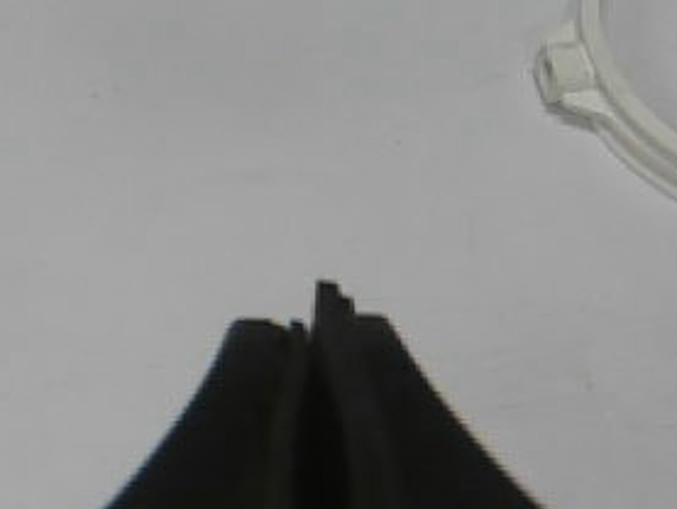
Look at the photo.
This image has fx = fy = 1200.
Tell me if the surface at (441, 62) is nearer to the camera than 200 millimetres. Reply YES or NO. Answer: NO
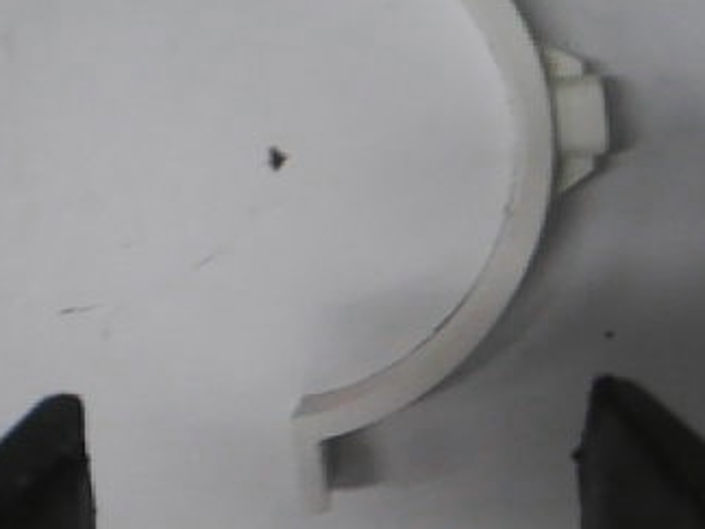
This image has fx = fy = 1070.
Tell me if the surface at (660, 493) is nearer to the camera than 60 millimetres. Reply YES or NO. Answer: NO
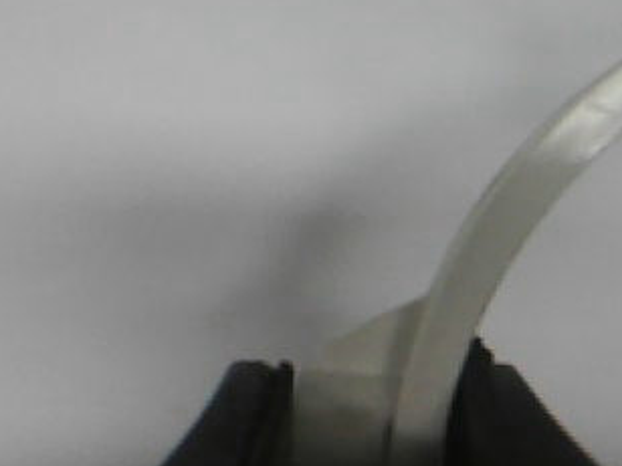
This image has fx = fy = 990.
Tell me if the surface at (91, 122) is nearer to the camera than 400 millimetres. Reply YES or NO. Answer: YES
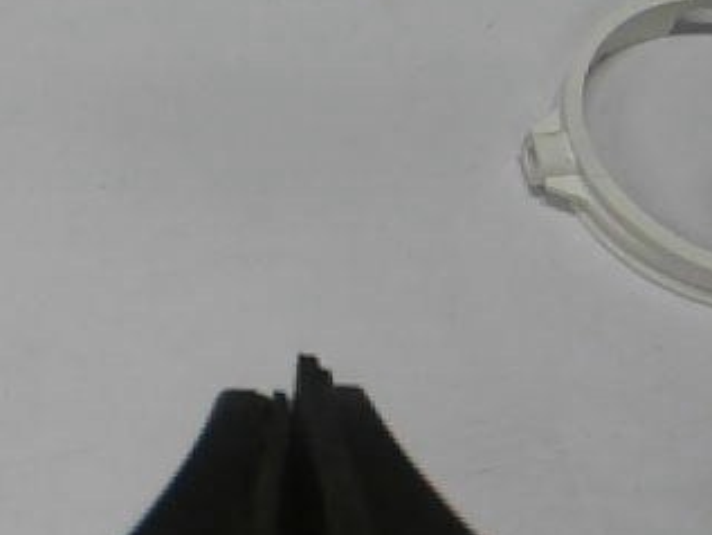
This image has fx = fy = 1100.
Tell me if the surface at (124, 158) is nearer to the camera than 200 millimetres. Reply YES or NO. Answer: NO
